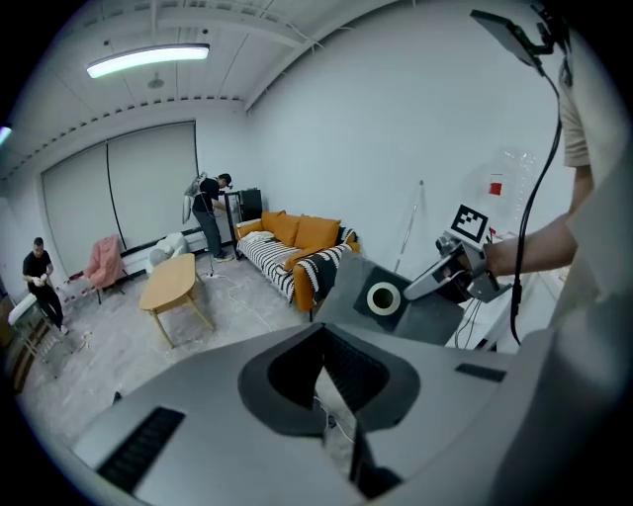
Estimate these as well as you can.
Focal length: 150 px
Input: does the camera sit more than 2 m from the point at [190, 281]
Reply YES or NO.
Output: NO
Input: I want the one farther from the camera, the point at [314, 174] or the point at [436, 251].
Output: point at [314, 174]
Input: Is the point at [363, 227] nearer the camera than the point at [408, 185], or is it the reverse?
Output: point at [408, 185]
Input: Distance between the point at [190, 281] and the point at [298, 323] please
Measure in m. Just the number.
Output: 0.938
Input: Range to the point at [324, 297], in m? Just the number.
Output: 1.093
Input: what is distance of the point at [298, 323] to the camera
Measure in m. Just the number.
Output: 1.184
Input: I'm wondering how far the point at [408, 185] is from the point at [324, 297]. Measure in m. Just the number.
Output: 1.030
